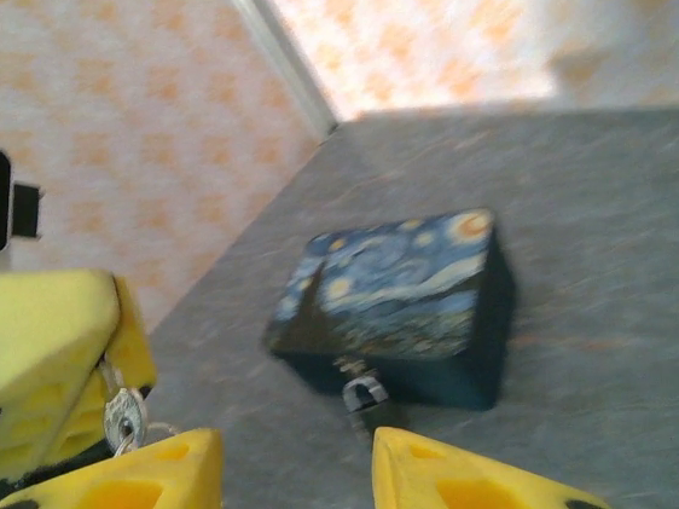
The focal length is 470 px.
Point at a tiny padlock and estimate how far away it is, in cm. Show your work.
Pixel: (371, 409)
Edges: (349, 415), (388, 397)
Span in pixels = √((388 - 349)² + (415 - 397)²) = 43 px
Real span ≈ 3.3 cm
Depth = focal length · real span / span in pixels = 470 · 3.3 / 43 = 36.1 cm
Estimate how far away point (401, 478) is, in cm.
7.0
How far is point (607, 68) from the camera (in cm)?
45.7
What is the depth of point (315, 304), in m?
0.38
